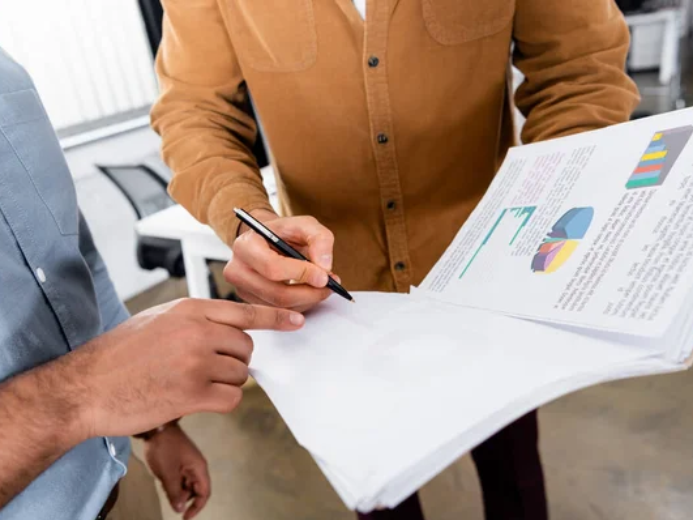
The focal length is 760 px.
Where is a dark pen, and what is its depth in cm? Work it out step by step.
Pixel: (285, 248)
Edge pixels: (234, 209), (355, 301)
Apparent size = √((355 − 234)² + (301 − 209)²) = 152 px
Actual size ≈ 12.5 cm
Depth = focal length × actual size / apparent size = 760 × 12.5 / 152 = 62.5 cm
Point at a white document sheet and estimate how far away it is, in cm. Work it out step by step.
Pixel: (411, 383)
Edge pixels: (274, 403), (658, 348)
Apparent size = √((658 − 274)² + (403 − 348)²) = 388 px
Actual size ≈ 26.2 cm
Depth = focal length × actual size / apparent size = 760 × 26.2 / 388 = 51.3 cm
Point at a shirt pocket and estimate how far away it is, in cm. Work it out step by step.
Pixel: (37, 152)
Edge pixels: (5, 93), (77, 233)
Apparent size = √((77 − 5)² + (233 − 93)²) = 157 px
Actual size ≈ 14.8 cm
Depth = focal length × actual size / apparent size = 760 × 14.8 / 157 = 71.6 cm
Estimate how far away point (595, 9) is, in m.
0.751
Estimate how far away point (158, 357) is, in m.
0.532
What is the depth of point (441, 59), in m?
0.786
